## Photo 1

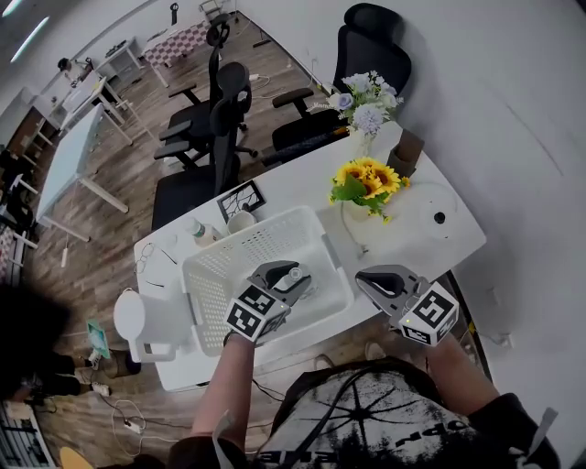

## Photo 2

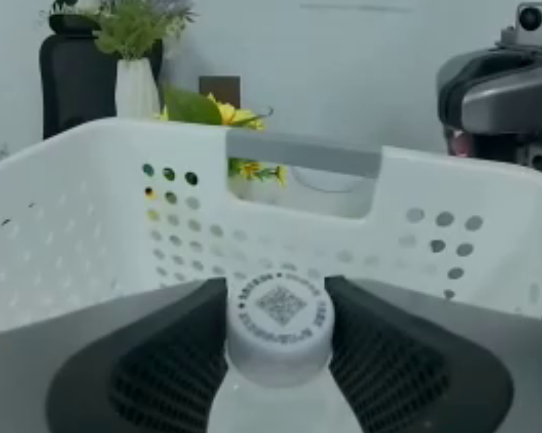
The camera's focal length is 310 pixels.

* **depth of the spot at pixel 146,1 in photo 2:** 11.6 inches.
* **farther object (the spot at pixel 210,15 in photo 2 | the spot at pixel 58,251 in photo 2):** The spot at pixel 210,15 in photo 2.
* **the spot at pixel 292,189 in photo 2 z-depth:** 20.6 inches.
